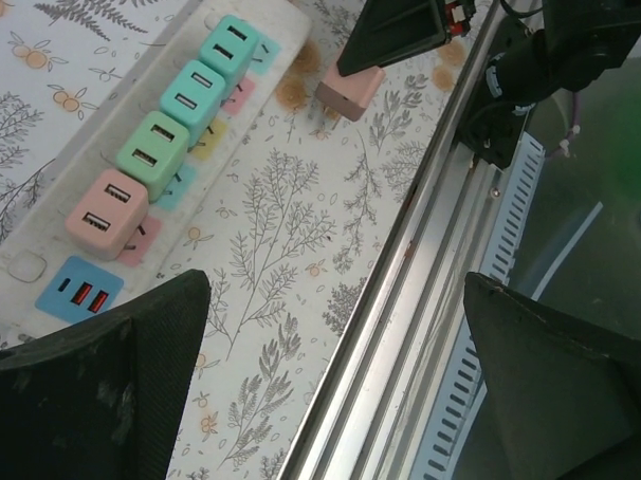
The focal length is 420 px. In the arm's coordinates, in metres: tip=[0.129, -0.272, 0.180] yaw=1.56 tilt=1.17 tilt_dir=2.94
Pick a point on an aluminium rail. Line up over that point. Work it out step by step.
Aluminium rail: pixel (420, 258)
Where the gripper would land: (242, 308)
Gap right in the image ~ 0.158 m
Gap up in the image ~ 0.050 m
Image right, in the arm's axes = (cos(yaw), sin(yaw)) = (cos(1.56), sin(1.56)) = (0.011, 1.000)
Image up, in the arm's axes = (-sin(yaw), cos(yaw)) = (-1.000, 0.011)
Move = gap right * image right + gap up * image up = 0.158 * (0.011, 1.000) + 0.050 * (-1.000, 0.011) = (-0.048, 0.159) m
Target = tip + move = (0.129, -0.272) + (-0.048, 0.159) = (0.081, -0.113) m
Length of the move = sqrt((-0.048)**2 + 0.159**2) = 0.166 m
Lined up to begin with (within 0.02 m)? 0.166 >= 0.02, so no
